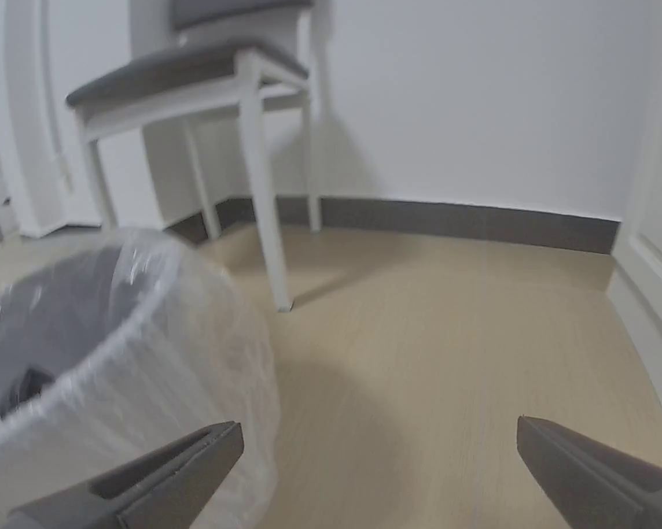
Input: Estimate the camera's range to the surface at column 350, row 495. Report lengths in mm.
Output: 249 millimetres
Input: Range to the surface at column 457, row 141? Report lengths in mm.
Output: 648 millimetres
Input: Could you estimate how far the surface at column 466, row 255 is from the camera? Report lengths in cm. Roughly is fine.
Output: 66 centimetres
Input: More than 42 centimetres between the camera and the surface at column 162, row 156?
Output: yes
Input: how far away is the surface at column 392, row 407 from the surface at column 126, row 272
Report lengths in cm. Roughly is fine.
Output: 32 centimetres
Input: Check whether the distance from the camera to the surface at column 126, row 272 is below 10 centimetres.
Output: no
